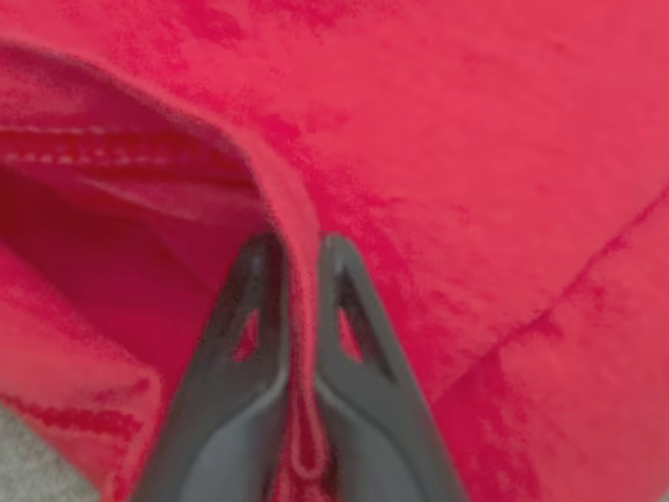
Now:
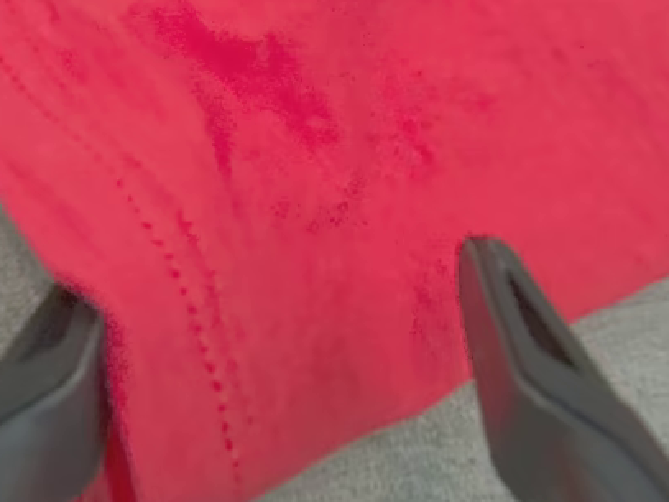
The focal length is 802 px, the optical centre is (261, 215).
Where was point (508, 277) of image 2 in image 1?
on the gripper
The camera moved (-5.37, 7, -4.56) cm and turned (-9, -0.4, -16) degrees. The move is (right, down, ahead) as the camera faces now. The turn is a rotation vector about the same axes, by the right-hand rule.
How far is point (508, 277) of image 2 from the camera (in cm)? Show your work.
Same point in image 1: it moves with the camera, so can't triangulate
Depth ≈ 9.4 cm
